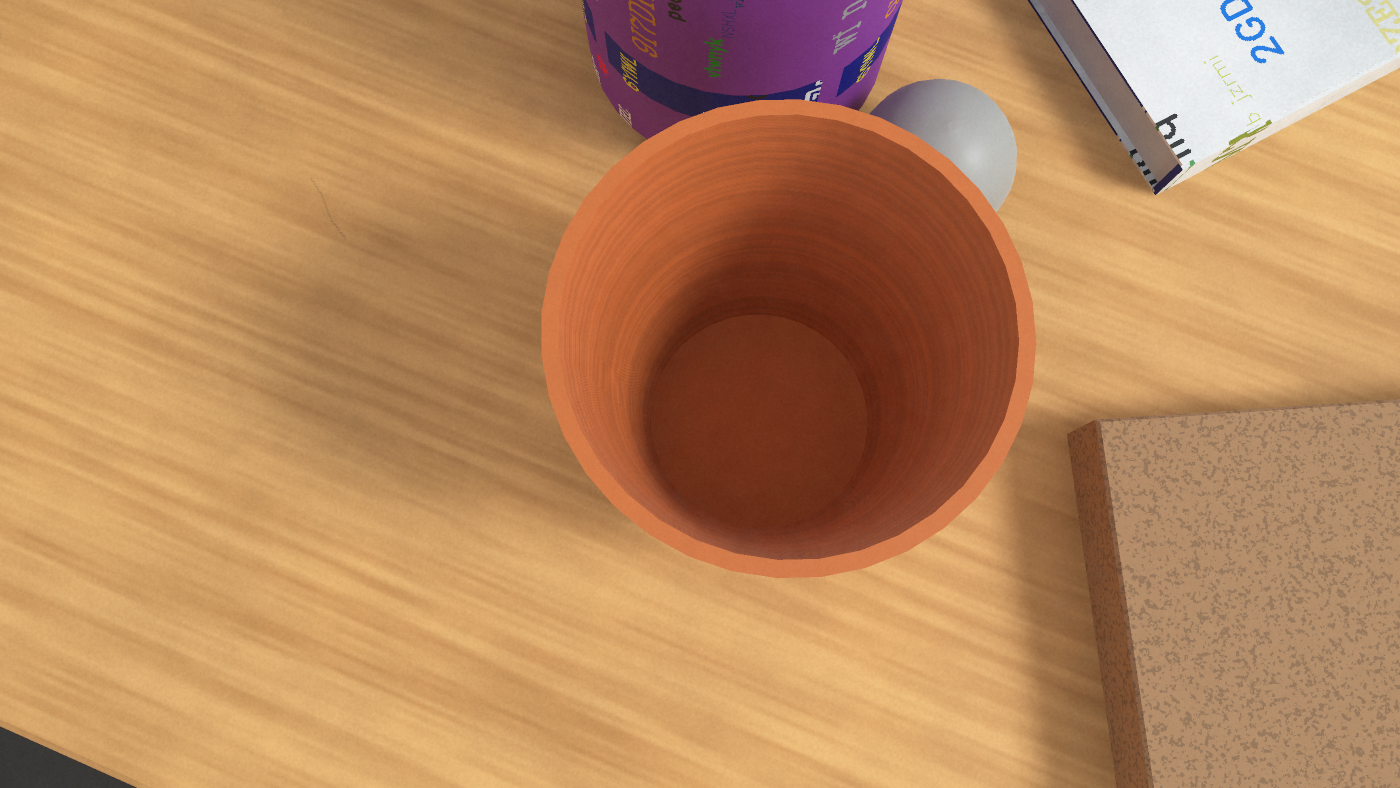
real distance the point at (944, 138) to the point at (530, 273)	0.11 meters
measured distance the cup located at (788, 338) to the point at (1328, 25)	0.16 meters
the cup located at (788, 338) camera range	0.28 meters
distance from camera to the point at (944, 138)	0.25 meters
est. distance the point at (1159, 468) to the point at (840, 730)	0.10 meters
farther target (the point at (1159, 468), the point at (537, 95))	the point at (537, 95)
